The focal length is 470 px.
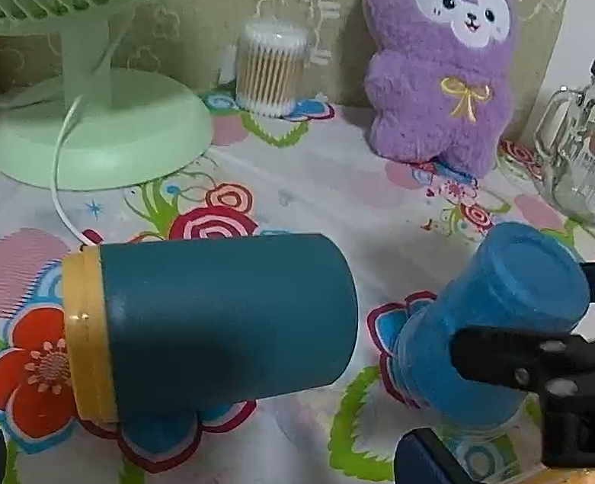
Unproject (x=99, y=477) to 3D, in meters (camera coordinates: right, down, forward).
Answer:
(-0.072, 0.089, 0.148)

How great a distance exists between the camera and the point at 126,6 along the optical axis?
20.9 cm

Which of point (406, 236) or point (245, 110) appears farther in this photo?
point (245, 110)

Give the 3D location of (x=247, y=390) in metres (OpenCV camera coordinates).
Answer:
(-0.018, 0.056, 0.169)

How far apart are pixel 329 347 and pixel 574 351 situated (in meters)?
0.095

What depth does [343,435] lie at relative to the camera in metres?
0.187

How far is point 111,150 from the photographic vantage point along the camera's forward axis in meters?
0.282

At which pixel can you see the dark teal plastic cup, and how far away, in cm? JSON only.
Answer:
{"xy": [215, 326], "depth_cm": 15.4}

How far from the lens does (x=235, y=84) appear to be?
417mm

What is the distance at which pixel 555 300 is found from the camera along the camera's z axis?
159mm

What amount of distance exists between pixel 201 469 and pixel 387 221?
0.205 m

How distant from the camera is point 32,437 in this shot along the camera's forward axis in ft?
0.497

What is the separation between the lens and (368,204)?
322mm

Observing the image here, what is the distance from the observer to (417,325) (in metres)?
0.212

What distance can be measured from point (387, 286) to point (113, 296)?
0.164 metres

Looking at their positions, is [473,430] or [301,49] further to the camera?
[301,49]

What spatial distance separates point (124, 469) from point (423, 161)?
0.322m

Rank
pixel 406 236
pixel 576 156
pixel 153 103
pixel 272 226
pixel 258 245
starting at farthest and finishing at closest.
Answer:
1. pixel 576 156
2. pixel 153 103
3. pixel 406 236
4. pixel 272 226
5. pixel 258 245
